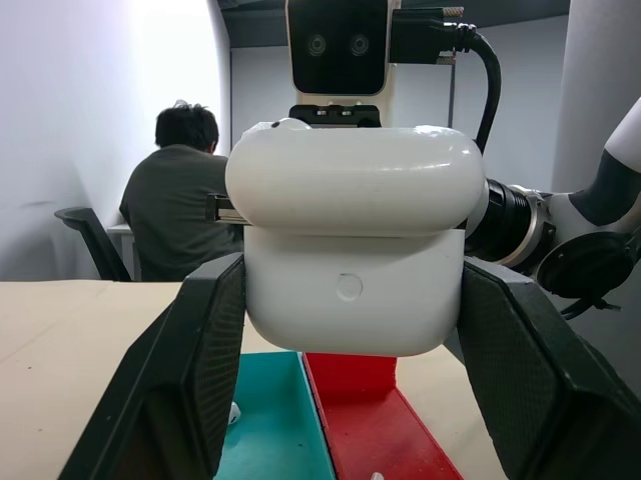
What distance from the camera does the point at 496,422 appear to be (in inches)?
2.87

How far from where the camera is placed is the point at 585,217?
0.290 meters

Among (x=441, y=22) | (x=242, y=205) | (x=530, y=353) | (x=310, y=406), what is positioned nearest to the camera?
(x=530, y=353)

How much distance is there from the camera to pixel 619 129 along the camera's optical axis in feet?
0.908

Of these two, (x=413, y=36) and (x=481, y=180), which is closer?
(x=481, y=180)

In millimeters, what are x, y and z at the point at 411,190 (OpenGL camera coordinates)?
(18, 10, -77)

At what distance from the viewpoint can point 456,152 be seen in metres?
0.079

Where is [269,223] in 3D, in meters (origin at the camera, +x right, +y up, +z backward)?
(-0.011, 0.004, -0.086)

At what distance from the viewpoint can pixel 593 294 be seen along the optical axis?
11.45 inches

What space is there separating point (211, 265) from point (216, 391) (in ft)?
0.100

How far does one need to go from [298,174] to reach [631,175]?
29.3 cm

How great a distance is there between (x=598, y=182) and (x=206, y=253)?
920 millimetres

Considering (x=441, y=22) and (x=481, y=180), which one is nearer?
(x=481, y=180)

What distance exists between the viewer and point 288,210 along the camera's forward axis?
83 mm

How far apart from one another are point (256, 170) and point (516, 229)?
25.9cm

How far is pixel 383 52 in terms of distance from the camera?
0.162 metres

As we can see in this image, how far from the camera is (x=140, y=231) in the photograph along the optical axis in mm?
1033
